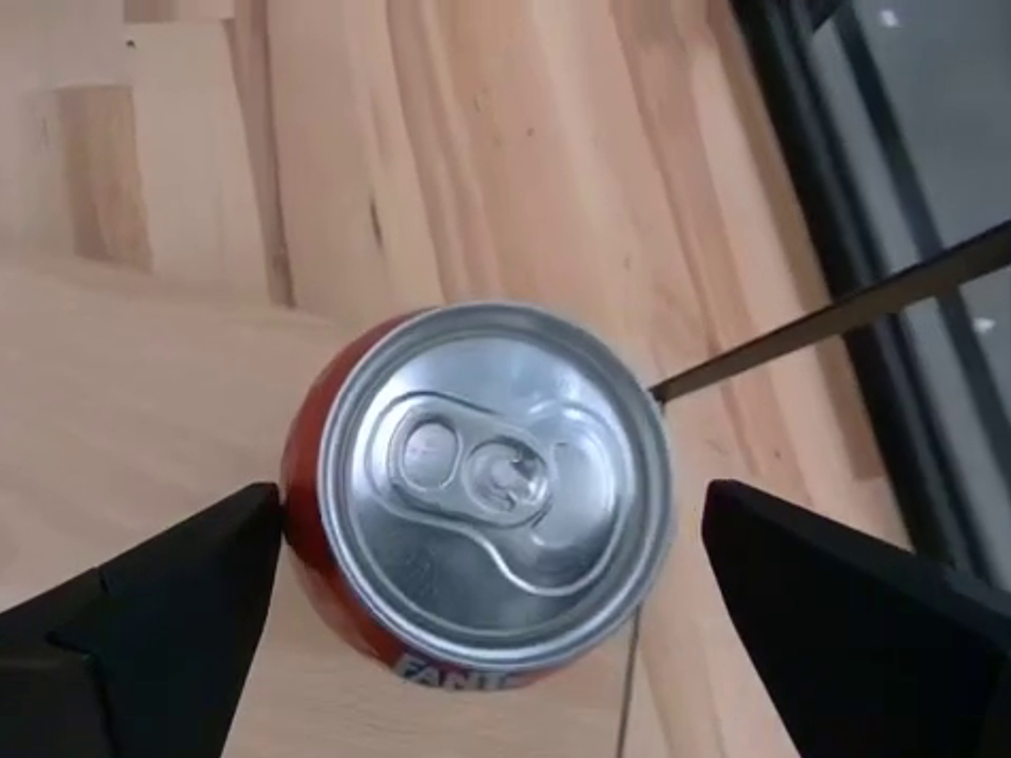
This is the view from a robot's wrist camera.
Give your best guess for how wide the red cola can at x=475, y=478 is. Use inches. Just the number.
=> 2.3
At what distance from the camera does the red cola can at x=475, y=478 appear? Use inches. Just the number.
=> 4.1
